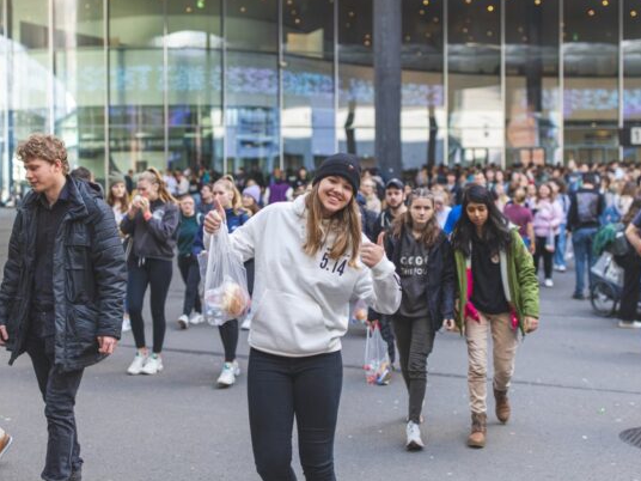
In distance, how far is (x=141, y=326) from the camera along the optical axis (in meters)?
8.13

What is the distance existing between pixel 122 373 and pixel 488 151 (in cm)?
2778

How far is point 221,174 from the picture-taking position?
30.5m

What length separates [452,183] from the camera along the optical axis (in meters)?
21.0

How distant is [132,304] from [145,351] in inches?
18.7

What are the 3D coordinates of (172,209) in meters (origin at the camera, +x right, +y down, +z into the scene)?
(-1.47, -0.30, 8.54)

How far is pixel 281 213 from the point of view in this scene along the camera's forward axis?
3.92 meters

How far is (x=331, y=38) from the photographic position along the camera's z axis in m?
32.7

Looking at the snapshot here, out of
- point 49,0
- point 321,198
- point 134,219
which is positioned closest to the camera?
point 321,198

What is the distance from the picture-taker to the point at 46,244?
14.7 ft

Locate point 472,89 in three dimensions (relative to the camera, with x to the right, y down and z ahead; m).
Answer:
(6.02, -5.98, 34.16)

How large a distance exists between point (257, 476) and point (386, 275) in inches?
74.7

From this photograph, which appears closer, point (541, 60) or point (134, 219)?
point (134, 219)

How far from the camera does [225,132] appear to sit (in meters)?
31.0

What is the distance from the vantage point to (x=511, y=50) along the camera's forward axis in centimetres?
3461

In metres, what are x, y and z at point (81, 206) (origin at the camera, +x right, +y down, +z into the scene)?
(-1.23, -0.18, 4.42)

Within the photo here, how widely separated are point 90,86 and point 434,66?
43.4 feet

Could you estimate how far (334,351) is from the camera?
12.6 ft

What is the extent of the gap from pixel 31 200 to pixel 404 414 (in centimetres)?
345

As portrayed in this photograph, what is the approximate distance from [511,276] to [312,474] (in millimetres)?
2820

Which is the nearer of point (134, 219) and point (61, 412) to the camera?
point (61, 412)

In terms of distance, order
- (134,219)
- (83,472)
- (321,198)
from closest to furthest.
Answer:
(321,198) → (83,472) → (134,219)

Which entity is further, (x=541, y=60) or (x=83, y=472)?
(x=541, y=60)
